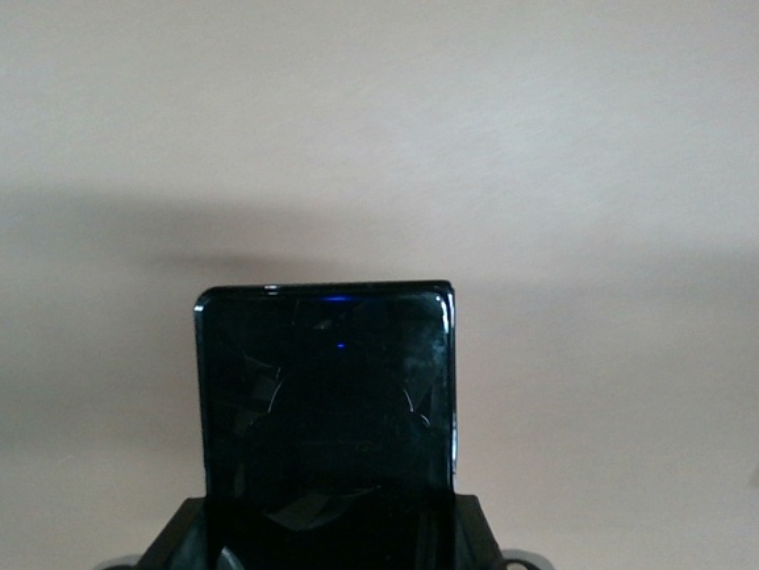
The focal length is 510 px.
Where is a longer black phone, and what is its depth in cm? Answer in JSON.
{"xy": [326, 381], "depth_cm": 14.0}
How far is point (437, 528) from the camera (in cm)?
14.4
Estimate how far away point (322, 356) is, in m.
0.140
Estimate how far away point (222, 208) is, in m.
0.277
